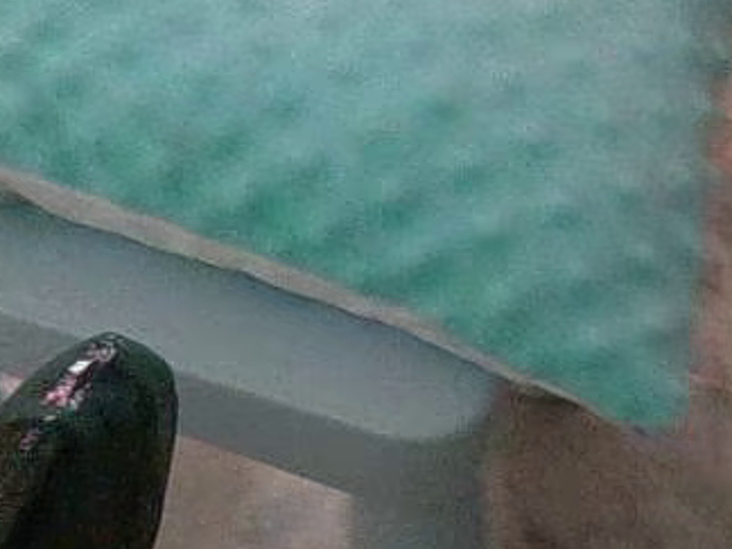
Q: 0.17 m: is the point at (394, 86) farther than that from the camera?
A: Yes.
Q: Is the point at (53, 545) located more distant from the camera compared to the point at (468, 12)?
A: No.
Q: Tell me the distance from the viewpoint to the point at (77, 310). Use m.
A: 0.296 m.
Q: distance camera the point at (665, 376)
Use m.
A: 0.230 m.
Q: Depth estimate for the point at (308, 89), please. Use m.
A: 0.252 m.
Q: How far away does the point at (77, 464) sit from the point where this was shot? Use m.
A: 0.075 m.
Q: How far is it from the point at (468, 12) over to the point at (394, 86)? Use m.
A: 0.032 m.
